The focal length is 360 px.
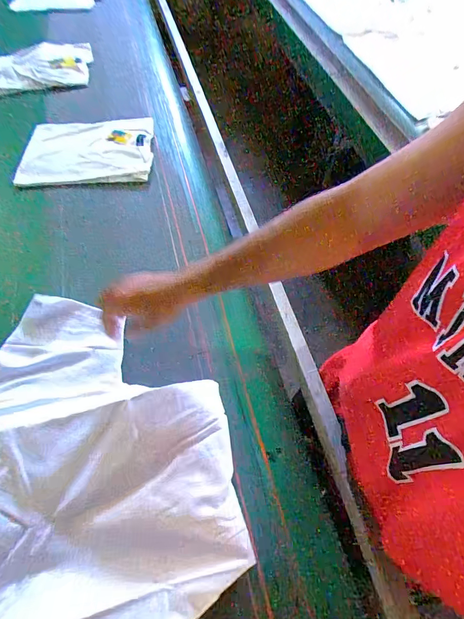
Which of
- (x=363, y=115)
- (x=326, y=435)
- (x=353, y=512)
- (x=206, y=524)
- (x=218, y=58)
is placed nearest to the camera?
(x=206, y=524)

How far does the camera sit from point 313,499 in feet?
1.662

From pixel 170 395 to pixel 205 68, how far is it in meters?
0.913

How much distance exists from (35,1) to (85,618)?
6.039ft

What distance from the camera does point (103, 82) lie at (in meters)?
1.049

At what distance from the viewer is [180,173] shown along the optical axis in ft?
2.882

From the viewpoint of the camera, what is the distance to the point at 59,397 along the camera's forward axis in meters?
0.553

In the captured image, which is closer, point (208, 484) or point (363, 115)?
point (208, 484)

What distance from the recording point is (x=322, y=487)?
1.688 feet

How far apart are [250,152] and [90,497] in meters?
1.122

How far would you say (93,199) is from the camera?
827mm

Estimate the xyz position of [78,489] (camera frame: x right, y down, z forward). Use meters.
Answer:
(-0.197, 0.232, 0.469)

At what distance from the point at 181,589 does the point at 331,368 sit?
368 mm

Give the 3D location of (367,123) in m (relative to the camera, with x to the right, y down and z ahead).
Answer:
(0.448, -0.616, 1.206)

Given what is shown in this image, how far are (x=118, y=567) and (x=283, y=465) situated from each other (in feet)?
0.810

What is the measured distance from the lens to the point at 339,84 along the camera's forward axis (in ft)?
3.605

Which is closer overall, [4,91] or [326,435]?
[326,435]

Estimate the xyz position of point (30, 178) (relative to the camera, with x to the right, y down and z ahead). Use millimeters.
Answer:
(-449, -291, 811)

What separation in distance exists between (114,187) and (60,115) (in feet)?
1.532

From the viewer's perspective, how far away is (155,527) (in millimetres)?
442

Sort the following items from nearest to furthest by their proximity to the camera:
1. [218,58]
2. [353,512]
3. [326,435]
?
[353,512] < [326,435] < [218,58]

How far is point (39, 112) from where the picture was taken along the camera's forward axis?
1.053 metres

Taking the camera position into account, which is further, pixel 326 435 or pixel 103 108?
pixel 103 108
